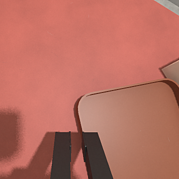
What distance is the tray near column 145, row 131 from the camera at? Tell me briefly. I'd say 0.196 m.
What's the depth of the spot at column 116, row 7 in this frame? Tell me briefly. Close to 0.228 m.
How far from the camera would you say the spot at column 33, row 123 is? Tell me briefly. Estimated at 0.164 m.
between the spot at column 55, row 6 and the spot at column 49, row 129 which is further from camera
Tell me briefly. The spot at column 55, row 6, it's more distant.
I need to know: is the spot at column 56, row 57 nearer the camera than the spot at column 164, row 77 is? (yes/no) Yes
